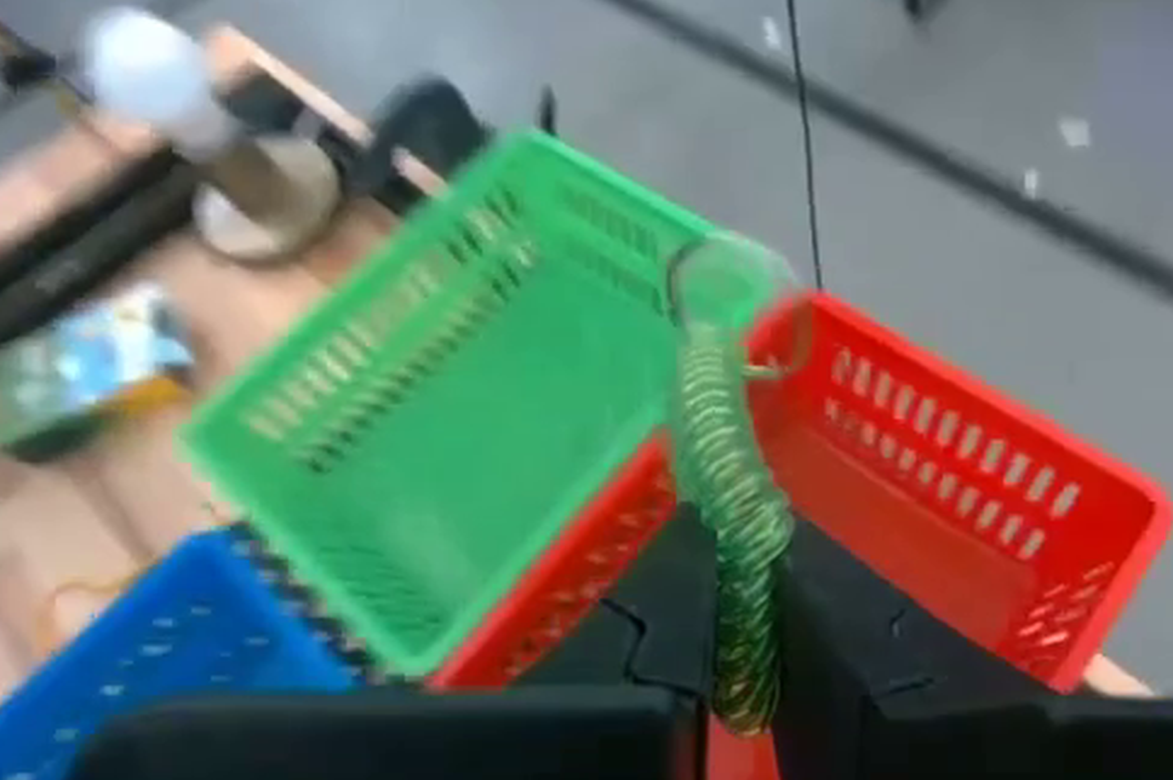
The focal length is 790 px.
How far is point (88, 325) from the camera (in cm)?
48.0
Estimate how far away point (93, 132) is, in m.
0.61
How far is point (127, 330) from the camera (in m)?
0.47
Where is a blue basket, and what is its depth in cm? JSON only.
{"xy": [199, 633], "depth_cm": 22.3}
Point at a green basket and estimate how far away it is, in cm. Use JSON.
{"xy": [425, 429], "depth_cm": 28.4}
